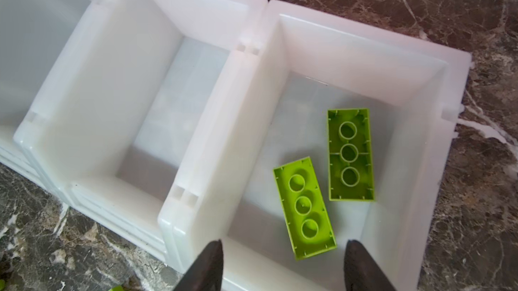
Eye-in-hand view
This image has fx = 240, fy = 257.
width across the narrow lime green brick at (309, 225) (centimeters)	3.1
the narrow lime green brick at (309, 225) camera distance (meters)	0.177
